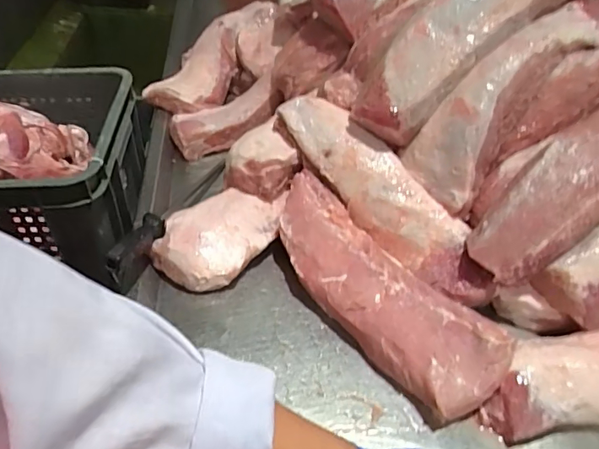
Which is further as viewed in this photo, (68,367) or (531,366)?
(531,366)

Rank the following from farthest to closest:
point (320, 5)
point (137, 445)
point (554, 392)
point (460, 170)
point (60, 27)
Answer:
point (60, 27)
point (320, 5)
point (460, 170)
point (554, 392)
point (137, 445)

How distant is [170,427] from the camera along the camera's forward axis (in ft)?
1.016

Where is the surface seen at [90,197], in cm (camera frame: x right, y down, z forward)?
(-28.6, -3.8, 67.8)

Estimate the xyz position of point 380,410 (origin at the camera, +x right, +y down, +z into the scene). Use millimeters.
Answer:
(100, 229, 610)

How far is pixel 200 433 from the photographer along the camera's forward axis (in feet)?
1.026

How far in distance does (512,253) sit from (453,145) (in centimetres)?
18.6

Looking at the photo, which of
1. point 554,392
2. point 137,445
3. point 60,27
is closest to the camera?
point 137,445

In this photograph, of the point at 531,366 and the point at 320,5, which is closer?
the point at 531,366

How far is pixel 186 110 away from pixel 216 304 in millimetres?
534

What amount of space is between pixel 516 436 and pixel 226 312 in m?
0.398

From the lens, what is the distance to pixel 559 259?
0.660m

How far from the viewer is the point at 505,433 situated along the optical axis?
579 millimetres

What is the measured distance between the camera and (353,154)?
78.7 cm

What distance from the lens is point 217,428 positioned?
1.035ft

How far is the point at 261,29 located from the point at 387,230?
696mm

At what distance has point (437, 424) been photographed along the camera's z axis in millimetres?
600

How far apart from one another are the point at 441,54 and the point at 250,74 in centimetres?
57.7

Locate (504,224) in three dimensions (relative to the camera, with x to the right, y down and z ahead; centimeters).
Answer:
(27.8, 0.1, 67.2)

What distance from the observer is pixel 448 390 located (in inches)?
22.75

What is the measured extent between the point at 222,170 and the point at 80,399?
2.343 feet

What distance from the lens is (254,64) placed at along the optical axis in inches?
46.20

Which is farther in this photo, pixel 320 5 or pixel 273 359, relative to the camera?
pixel 320 5
